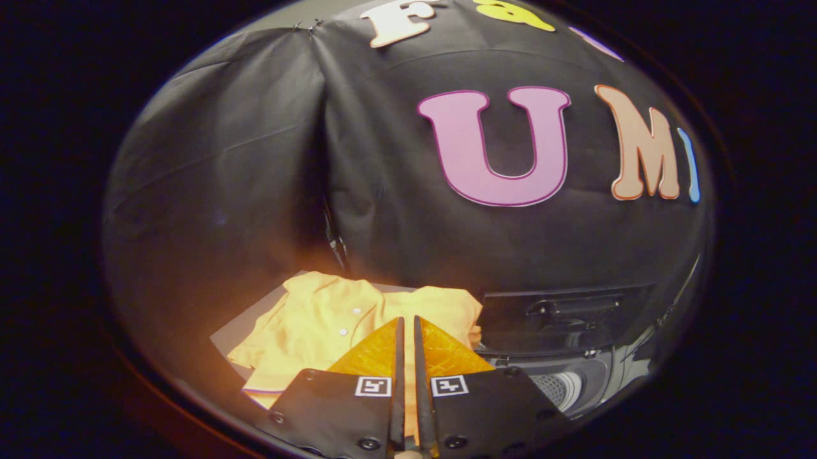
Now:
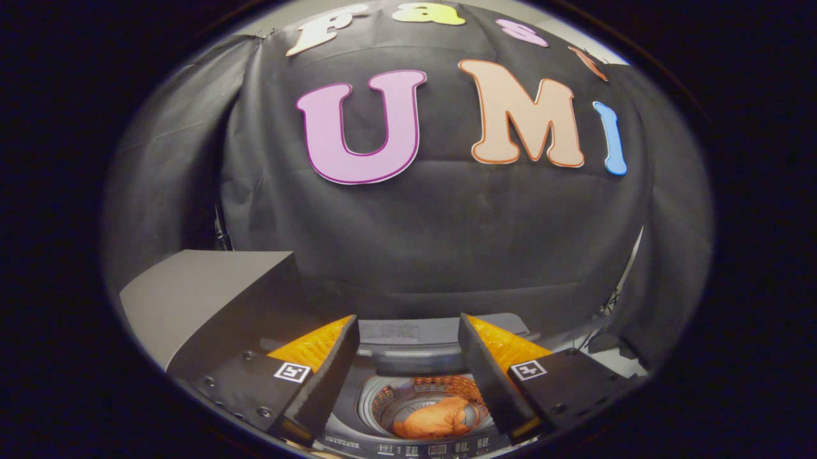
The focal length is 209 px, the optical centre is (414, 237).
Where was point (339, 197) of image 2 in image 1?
[479, 217]
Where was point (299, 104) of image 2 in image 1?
[421, 110]
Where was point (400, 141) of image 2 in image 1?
[548, 167]
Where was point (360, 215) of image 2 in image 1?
[501, 236]
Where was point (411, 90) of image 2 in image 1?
[557, 113]
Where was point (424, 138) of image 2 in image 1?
[570, 166]
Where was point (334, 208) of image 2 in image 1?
[473, 227]
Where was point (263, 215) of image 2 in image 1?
[388, 229]
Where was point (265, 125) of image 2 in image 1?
[379, 132]
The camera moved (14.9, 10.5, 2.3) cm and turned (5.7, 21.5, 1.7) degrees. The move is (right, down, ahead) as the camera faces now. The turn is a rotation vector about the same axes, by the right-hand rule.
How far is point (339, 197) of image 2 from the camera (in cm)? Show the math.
Match in image 1: (479, 217)
Lens distortion: too large to triangulate
Depth by eye: about 47.1 cm
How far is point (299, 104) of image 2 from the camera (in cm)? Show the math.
Match in image 1: (421, 110)
Lens distortion: too large to triangulate
Depth by eye: about 35.5 cm
